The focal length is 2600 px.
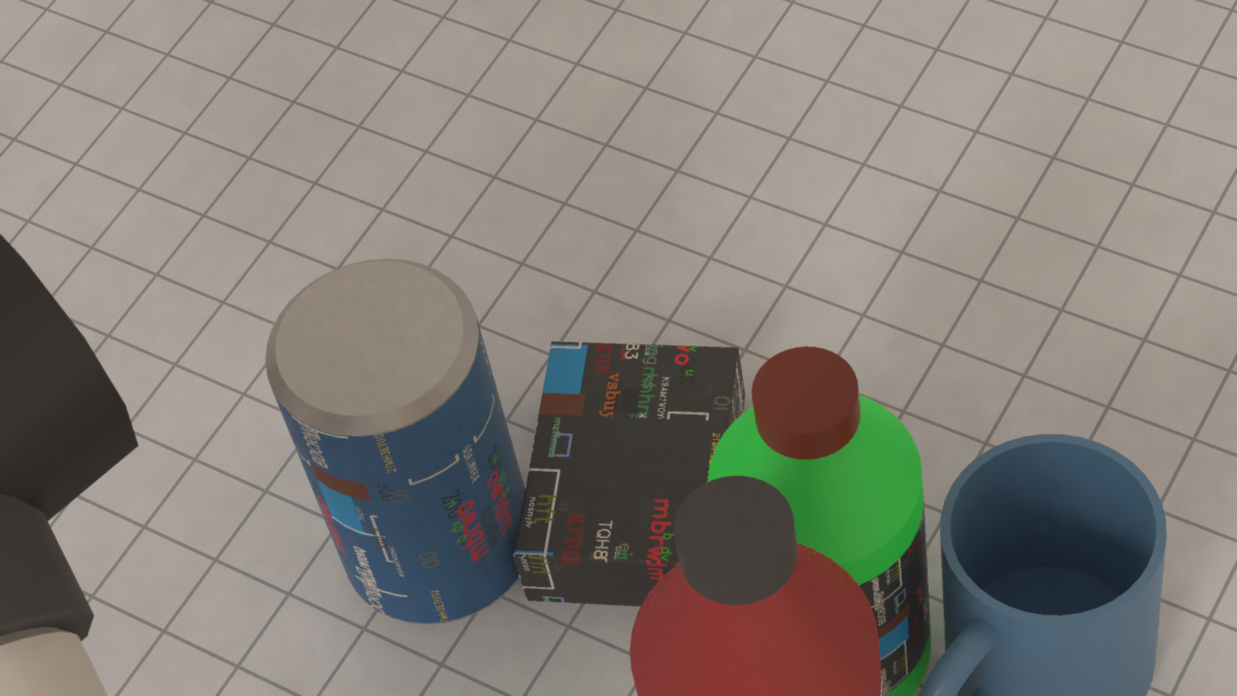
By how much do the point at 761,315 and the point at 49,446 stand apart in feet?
1.206

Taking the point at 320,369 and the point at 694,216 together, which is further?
the point at 694,216

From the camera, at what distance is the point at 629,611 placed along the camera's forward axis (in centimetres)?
86.2

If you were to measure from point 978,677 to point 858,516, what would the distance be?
9.0 centimetres

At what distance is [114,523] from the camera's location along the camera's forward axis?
2.979 feet

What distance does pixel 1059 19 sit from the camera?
99.1 centimetres

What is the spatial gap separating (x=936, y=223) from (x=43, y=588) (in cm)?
43.4

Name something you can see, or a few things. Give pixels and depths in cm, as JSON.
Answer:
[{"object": "can", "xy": [401, 436], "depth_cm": 77.6}]

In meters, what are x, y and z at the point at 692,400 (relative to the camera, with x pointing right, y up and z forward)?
(0.025, -0.018, 0.872)

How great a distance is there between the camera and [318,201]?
983 millimetres

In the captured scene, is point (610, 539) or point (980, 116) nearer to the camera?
point (610, 539)

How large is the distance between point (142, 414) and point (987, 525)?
12.29 inches

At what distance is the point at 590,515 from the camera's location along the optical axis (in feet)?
2.789

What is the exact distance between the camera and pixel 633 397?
87.6 cm

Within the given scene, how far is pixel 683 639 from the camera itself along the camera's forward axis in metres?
0.666

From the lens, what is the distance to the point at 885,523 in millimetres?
746

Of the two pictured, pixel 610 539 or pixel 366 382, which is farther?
pixel 610 539

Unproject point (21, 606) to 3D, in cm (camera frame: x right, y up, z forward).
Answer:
(-13.6, -5.9, 59.1)
